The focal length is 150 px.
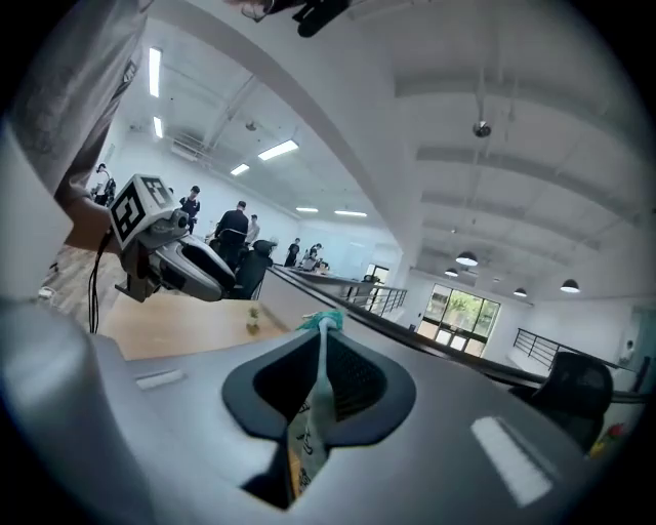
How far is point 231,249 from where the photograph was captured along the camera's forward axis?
1.76 meters

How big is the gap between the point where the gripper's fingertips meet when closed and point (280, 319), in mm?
887

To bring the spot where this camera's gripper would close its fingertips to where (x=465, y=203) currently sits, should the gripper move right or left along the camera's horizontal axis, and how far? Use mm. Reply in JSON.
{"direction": "right", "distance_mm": 3524}

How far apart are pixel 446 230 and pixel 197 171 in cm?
940.0

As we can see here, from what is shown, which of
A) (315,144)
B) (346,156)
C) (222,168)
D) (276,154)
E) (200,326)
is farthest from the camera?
(222,168)

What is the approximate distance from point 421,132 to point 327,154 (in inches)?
85.15

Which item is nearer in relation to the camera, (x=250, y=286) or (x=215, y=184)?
(x=250, y=286)

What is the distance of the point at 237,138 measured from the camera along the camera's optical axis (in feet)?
11.35

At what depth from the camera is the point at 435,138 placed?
1973 mm

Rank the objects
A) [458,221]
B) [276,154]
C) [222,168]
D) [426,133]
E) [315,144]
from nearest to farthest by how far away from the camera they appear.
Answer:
[426,133] < [276,154] < [315,144] < [458,221] < [222,168]

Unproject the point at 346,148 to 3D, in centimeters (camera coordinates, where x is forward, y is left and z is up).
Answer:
(122.4, -18.2, 97.0)

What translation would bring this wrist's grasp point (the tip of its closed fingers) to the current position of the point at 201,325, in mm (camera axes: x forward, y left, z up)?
(424, 536, -249)

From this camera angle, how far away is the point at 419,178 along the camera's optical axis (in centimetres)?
306.7

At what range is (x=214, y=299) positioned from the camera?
16.4cm

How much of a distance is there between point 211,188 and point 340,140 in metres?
6.36

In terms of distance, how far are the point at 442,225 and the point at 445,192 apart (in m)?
1.72

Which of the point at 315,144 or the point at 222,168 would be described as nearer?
the point at 315,144

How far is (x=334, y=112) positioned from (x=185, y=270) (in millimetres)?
1421

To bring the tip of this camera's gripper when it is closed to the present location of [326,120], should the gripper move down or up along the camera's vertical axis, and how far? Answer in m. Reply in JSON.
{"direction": "up", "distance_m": 1.090}

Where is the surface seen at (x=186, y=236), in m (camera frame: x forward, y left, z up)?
(0.193, 0.221, 0.031)

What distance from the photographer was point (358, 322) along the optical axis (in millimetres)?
596

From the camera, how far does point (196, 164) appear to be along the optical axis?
4369 mm

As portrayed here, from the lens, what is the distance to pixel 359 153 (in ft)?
4.33

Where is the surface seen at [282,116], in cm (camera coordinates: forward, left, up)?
(251.2, 92.1, 291.1)

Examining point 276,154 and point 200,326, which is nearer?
point 200,326

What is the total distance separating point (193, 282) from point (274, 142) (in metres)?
4.65

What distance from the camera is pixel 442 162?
7.674 feet
